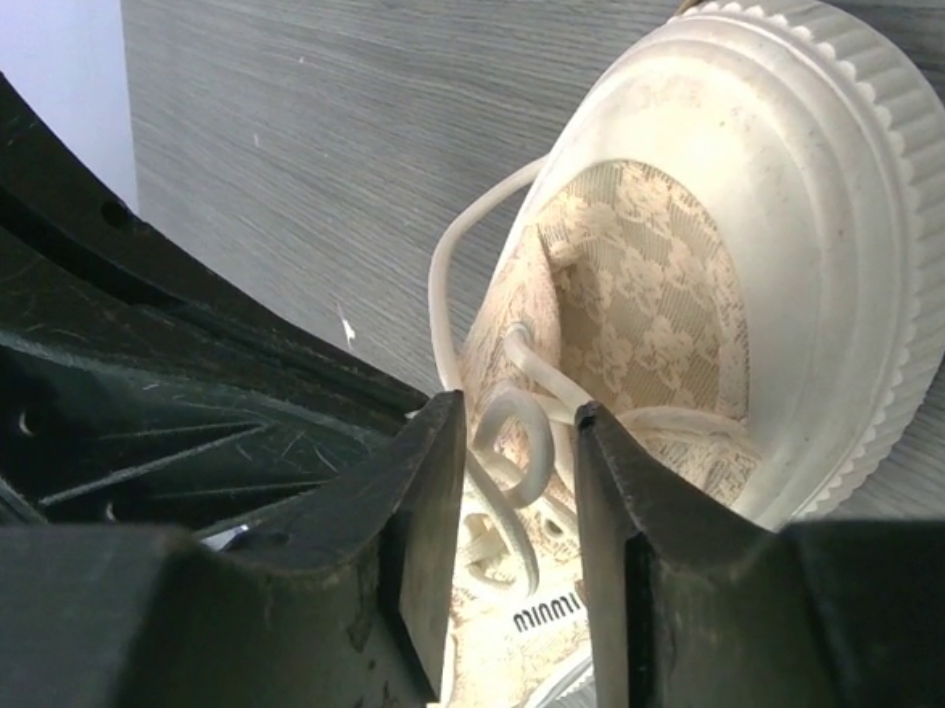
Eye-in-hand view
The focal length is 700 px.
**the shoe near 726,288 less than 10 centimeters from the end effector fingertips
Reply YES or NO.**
YES

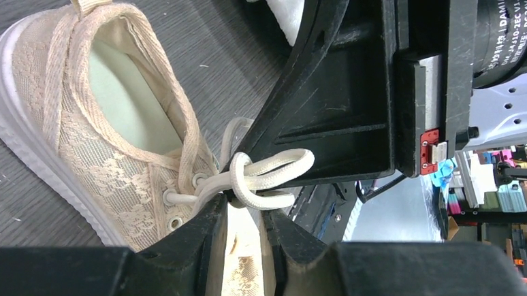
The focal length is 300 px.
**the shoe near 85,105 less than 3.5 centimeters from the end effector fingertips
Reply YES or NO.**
NO

